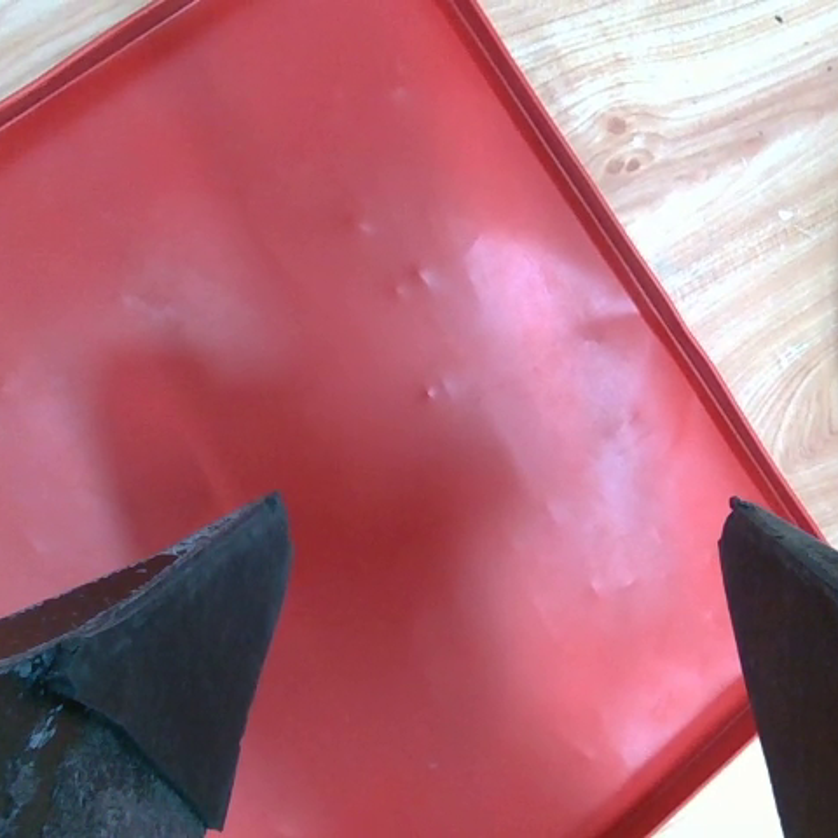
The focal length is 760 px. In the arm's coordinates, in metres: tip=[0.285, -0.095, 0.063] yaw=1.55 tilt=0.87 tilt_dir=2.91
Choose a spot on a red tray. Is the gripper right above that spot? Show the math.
Red tray: at (254, 271)
Spot straight below the gripper: (453, 480)
Gap right in the picture ≈ -0.051 m
Gap up in the picture ≈ 0.053 m
Picture right, in the arm's axes = (cos(yaw), sin(yaw)) = (cos(1.55), sin(1.55)) = (0.021, 1.000)
Picture up, in the arm's axes = (-sin(yaw), cos(yaw)) = (-1.000, 0.021)
Move = gap right * picture right + gap up * picture up = -0.051 * (0.021, 1.000) + 0.053 * (-1.000, 0.021) = (-0.054, -0.050) m
New position = tip + move = (0.285, -0.095) + (-0.054, -0.050) = (0.231, -0.145) m
Distance to move = sqrt((-0.054)^2 + (-0.050)^2) = 0.074 m
Lined up (within 0.02 m)? 0.074 >= 0.02, so no
